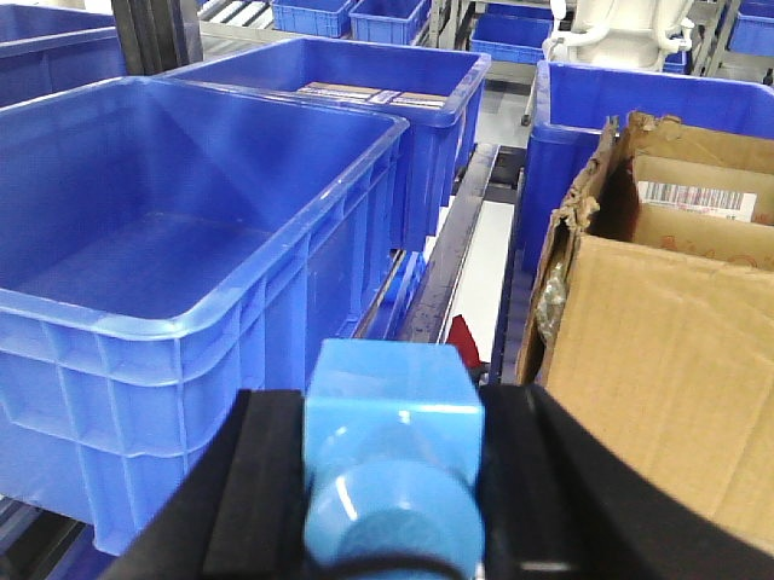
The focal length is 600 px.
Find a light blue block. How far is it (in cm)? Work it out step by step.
Location: (394, 436)
Edge pixels: (302, 459), (480, 459)
Size in pixels = 480 - 302 = 178 px
Real size ~ 2.9 cm
Distance from the camera = focal length * real size / size in pixels = 600 * 2.9 / 178 = 9.8 cm
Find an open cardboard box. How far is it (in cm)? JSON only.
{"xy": [654, 349], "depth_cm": 30.8}
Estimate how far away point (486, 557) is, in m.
0.091
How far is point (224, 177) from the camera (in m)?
0.698
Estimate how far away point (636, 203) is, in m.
0.440
